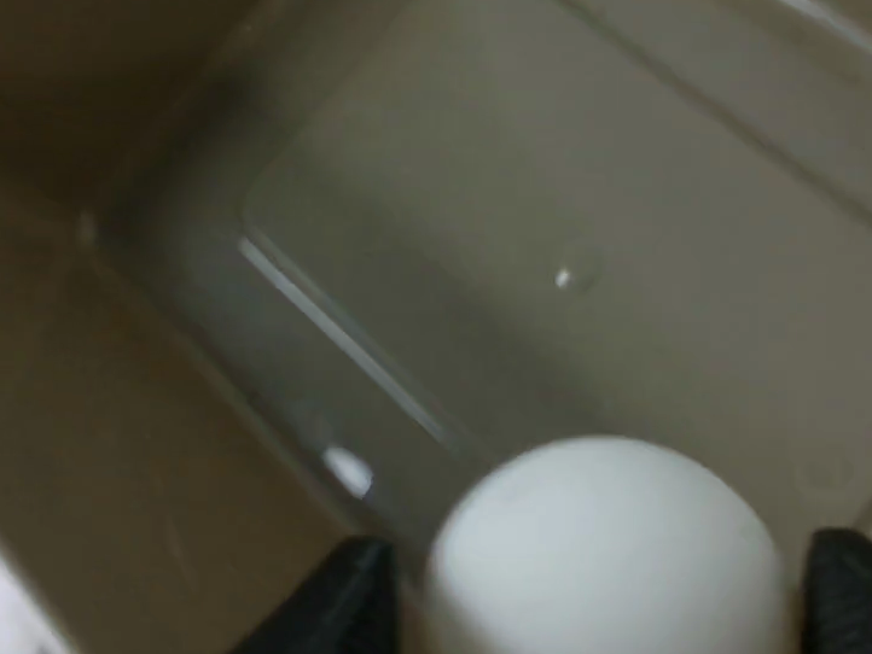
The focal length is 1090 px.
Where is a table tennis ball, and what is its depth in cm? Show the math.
Location: (610, 591)
Endpoints: (424, 591), (790, 591)
Span in the image = 790 - 424 = 366 px
Real span ≈ 3.7 cm
Distance from the camera = focal length * real span / span in the image = 1090 * 3.7 / 366 = 11.0 cm
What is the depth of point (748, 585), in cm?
10.6
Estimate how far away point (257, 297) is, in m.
0.293
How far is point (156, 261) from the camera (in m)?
0.303
